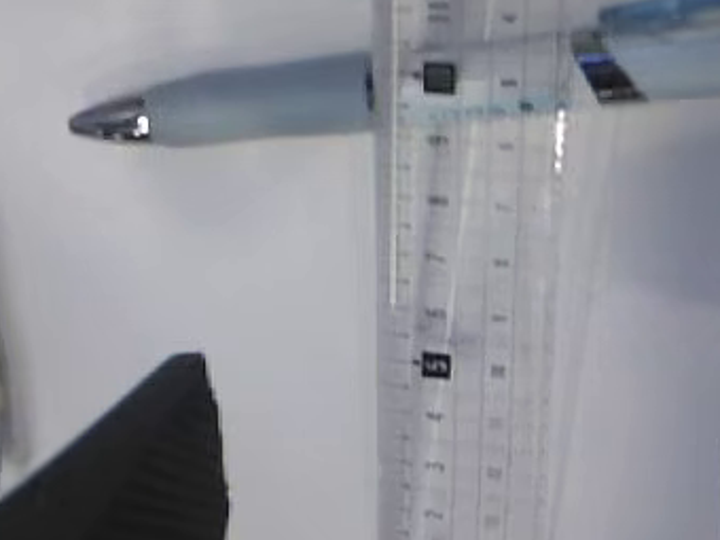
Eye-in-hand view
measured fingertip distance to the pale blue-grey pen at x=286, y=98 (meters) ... 0.07
